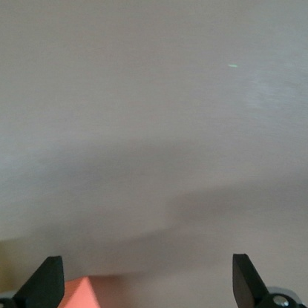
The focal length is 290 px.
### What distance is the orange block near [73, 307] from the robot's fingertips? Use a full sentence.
The gap from the gripper tips to the orange block near [73, 307] is around 9.5cm.

